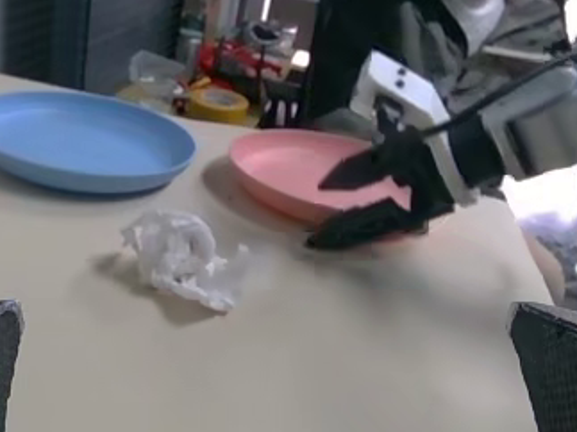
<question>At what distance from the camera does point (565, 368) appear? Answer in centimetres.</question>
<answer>It's roughly 9.3 centimetres from the lens.</answer>
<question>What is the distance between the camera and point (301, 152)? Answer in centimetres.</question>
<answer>I'd estimate 68.8 centimetres.</answer>
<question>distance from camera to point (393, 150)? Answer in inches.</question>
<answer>Point (393, 150) sits about 19.7 inches away.</answer>
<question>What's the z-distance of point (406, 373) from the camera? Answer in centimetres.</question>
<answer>The depth is 39.8 centimetres.</answer>
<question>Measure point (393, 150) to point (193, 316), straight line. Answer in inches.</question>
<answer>The distance is about 7.5 inches.</answer>
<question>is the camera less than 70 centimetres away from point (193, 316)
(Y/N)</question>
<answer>Y</answer>
